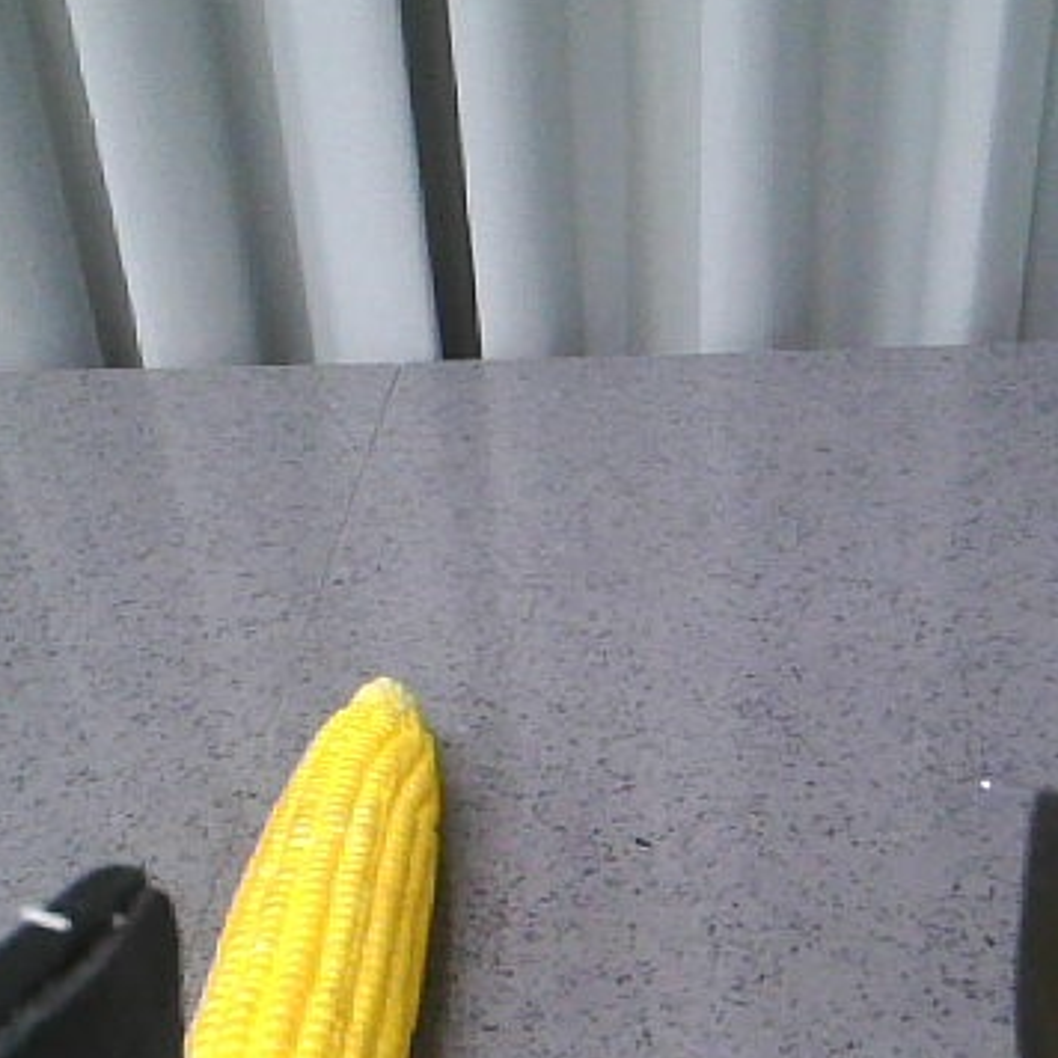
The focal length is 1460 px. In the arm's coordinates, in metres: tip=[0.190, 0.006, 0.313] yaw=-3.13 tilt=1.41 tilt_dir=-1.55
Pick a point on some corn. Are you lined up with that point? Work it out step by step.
Corn: at (322, 958)
Spot straight below the gripper: below the image
Gap right in the image ≈ -0.077 m
Gap up in the image ≈ 0.161 m
Image right, in the arm's axes = (cos(yaw), sin(yaw)) = (cos(-3.13), sin(-3.13)) = (-1.000, -0.012)
Image up, in the arm's axes = (-sin(yaw), cos(yaw)) = (0.012, -1.000)
Move = gap right × image right + gap up × image up = -0.077 × (-1.000, -0.012) + 0.161 × (0.012, -1.000) = (0.079, -0.160) m
New position = tip + move = (0.190, 0.006) + (0.079, -0.160) = (0.269, -0.154) m
Distance to move = √(0.079² + (-0.160)²) = 0.178 m
Lined up (within 0.02 m)? 0.178 ≥ 0.02, so no
